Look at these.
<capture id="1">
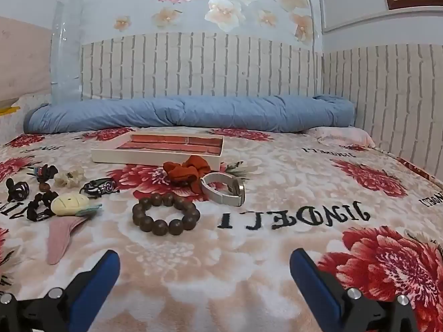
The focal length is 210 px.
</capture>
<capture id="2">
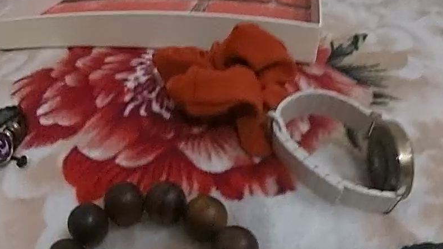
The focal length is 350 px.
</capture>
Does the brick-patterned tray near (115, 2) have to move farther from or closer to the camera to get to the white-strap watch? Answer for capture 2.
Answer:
Closer.
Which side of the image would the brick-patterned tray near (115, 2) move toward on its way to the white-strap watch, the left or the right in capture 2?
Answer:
Right.
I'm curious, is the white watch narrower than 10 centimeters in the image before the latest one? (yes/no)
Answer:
Yes.
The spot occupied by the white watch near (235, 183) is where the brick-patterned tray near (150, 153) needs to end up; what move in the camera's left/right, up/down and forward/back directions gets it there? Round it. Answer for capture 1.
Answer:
17 centimeters to the right, 7 centimeters down and 11 centimeters back.
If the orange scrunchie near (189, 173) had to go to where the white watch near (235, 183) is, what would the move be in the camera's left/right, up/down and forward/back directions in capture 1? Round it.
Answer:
8 centimeters to the right, 2 centimeters down and 1 centimeter back.
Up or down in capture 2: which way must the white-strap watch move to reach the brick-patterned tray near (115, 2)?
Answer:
Up.
